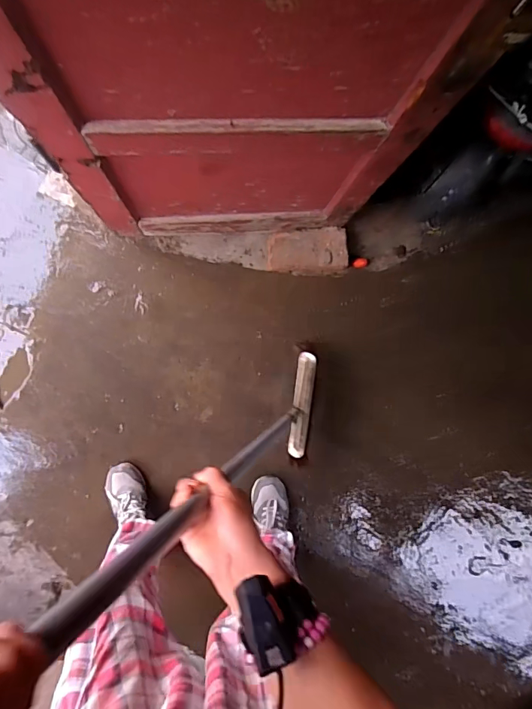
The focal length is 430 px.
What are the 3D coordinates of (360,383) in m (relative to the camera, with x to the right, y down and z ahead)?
(0.291, 0.089, 1.340)

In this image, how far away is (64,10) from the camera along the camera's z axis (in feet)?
1.56

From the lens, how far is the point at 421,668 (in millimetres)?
1340

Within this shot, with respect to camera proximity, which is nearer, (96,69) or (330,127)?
(96,69)

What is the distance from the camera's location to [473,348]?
1392 millimetres

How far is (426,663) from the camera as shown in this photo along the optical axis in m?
1.34

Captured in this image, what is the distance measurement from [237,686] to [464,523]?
1.03 m

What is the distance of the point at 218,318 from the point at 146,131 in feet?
2.06

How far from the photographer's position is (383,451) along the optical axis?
134.9 cm

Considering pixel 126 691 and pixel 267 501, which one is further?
pixel 267 501

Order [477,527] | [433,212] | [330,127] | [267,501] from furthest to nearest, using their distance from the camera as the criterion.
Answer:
[477,527] > [267,501] > [433,212] > [330,127]

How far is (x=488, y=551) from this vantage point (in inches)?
53.45

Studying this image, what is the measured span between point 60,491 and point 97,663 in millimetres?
708

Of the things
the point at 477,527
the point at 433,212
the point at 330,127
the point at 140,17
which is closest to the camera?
the point at 140,17

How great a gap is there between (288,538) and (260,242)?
846 mm

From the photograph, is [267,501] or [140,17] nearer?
[140,17]

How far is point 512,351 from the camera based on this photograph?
1.34 metres

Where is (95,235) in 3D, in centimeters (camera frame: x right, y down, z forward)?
(-48.8, -34.1, 124.2)

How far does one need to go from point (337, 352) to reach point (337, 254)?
0.29 metres

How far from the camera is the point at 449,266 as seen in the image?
1.35m

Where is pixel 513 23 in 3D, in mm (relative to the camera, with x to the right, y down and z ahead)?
(283, -378, 495)

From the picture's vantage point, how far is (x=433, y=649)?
1351 mm

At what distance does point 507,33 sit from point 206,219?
785mm
